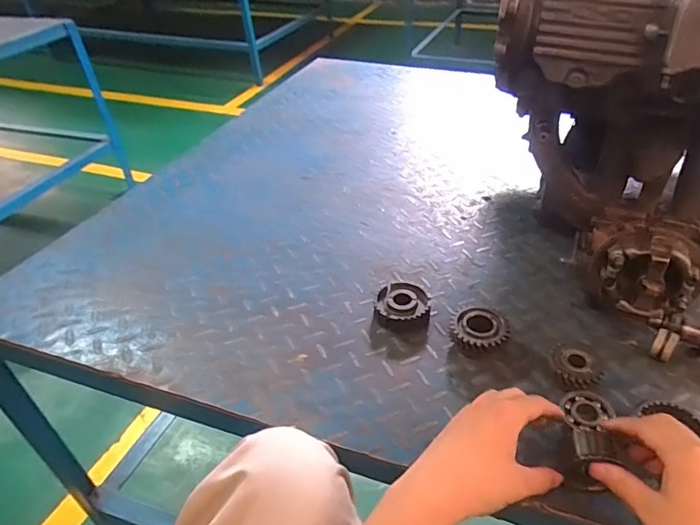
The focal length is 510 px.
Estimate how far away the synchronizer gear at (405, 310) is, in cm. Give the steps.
Opposite edges: (374, 307), (431, 307)
True size ≈ 7.1 cm
Size in pixels = 431 - 374 = 57 px
Distance = focal length · true size / size in pixels = 510 · 7.1 / 57 = 63.5 cm
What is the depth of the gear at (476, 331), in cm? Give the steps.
Opposite edges: (449, 328), (509, 328)
True size ≈ 7.0 cm
Size in pixels = 509 - 449 = 60 px
Distance = focal length · true size / size in pixels = 510 · 7.0 / 60 = 59.5 cm
